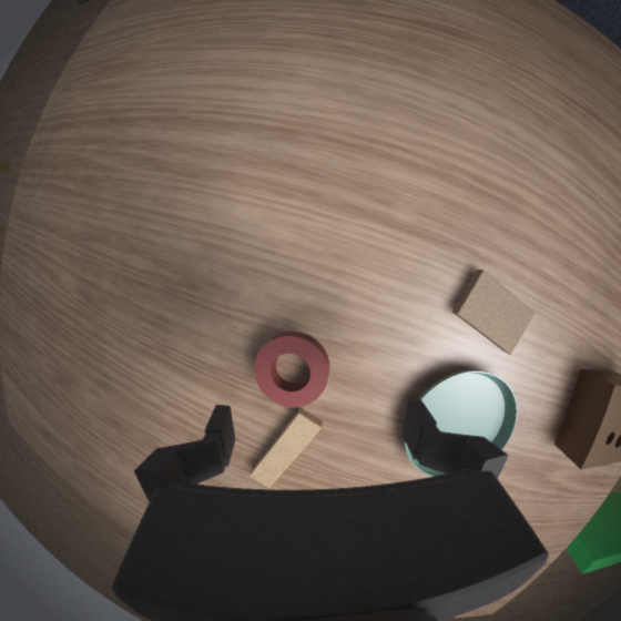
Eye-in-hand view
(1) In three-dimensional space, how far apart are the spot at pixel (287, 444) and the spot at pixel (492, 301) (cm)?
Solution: around 21 cm
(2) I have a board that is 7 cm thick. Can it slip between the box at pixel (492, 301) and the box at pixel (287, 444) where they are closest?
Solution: yes
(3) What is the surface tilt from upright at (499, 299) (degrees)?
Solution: around 90 degrees
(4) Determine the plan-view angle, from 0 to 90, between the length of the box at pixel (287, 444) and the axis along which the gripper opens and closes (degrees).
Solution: around 56 degrees
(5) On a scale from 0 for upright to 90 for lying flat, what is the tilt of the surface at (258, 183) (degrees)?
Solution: around 90 degrees
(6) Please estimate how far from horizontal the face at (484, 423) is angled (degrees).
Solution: around 0 degrees
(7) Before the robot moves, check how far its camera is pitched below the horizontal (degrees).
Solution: around 80 degrees
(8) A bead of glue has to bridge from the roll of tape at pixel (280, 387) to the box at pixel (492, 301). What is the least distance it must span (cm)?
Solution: around 11 cm
